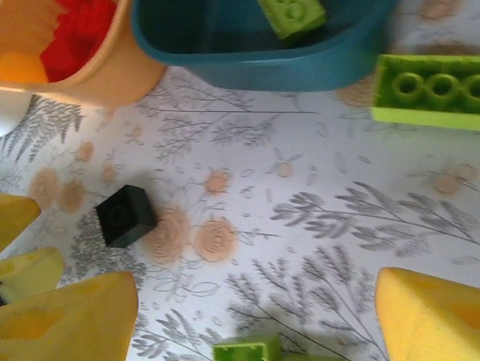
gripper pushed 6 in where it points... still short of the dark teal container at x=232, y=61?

no

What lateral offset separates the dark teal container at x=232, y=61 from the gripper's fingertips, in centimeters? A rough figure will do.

1 cm left

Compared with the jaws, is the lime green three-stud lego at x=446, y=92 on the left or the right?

right

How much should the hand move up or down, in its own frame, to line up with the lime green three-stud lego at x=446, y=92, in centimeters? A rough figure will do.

3 cm up

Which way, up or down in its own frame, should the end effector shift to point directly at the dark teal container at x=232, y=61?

up

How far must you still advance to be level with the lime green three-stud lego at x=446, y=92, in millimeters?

102 mm

